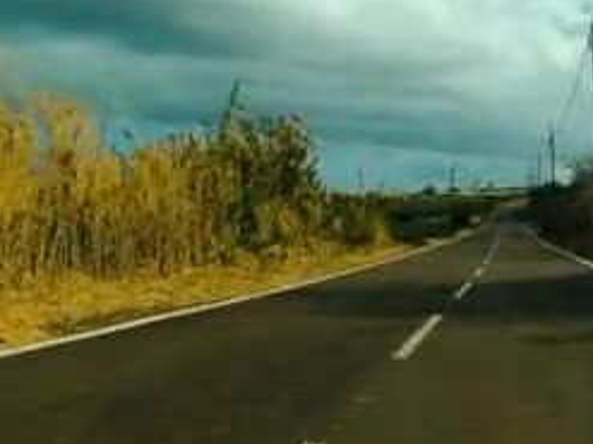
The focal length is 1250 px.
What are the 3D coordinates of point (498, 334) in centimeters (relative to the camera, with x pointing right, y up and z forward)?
(239, -135, 1472)

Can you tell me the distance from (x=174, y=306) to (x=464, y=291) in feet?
18.0

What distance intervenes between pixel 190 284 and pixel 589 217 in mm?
44361

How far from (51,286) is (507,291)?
809 cm

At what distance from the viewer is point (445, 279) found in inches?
1084

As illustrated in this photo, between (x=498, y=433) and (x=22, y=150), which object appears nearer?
(x=498, y=433)

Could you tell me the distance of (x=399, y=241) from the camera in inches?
2702

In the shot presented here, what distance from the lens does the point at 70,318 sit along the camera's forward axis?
59.5 feet

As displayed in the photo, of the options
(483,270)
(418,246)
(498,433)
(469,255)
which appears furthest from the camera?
(418,246)

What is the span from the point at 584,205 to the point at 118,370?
6523cm

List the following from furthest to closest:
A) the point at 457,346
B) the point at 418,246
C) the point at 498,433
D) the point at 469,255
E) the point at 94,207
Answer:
the point at 418,246 > the point at 469,255 > the point at 94,207 > the point at 457,346 > the point at 498,433

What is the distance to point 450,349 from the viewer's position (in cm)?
1319

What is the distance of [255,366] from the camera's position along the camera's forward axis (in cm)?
1201

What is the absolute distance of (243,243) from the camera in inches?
1342

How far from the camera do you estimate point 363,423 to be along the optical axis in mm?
8578

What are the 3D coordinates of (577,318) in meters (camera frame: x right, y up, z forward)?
(3.86, -1.33, 16.94)

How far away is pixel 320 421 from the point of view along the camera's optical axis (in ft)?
28.6

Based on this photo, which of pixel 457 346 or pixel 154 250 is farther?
pixel 154 250

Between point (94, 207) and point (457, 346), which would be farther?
point (94, 207)

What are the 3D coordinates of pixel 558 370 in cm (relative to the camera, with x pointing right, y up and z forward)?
(238, -137, 1127)

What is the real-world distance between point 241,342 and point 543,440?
6762 millimetres

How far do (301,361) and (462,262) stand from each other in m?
25.6

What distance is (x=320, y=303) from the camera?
20.4 meters
